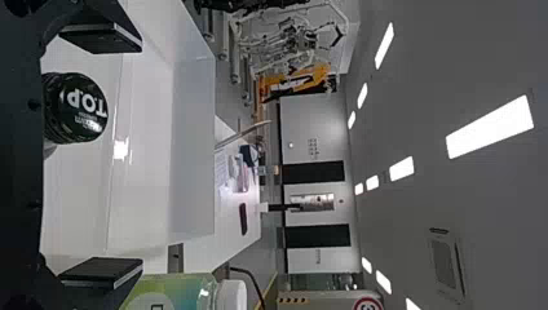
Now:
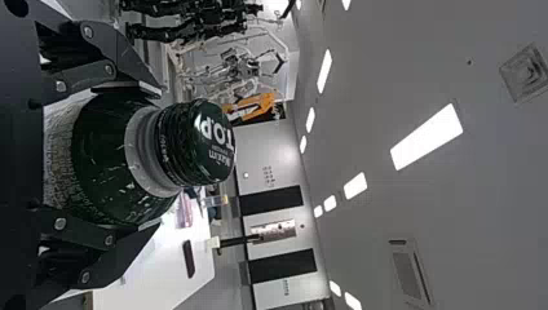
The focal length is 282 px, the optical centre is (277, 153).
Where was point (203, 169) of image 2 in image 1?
moved
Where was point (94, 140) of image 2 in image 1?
moved
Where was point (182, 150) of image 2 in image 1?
moved
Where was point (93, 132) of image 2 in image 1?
moved
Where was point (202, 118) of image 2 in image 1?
moved
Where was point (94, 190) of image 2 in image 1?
moved
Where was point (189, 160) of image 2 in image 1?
moved
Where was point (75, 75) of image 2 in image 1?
moved
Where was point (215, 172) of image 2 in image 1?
moved
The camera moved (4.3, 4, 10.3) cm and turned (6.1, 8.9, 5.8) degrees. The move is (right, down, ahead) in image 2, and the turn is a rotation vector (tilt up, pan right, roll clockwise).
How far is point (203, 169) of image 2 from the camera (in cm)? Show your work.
Same point in image 1: it moved, so can't triangulate
Depth ≈ 13.5 cm
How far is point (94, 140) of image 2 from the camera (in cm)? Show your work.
Same point in image 1: it moved, so can't triangulate
Depth ≈ 12.1 cm
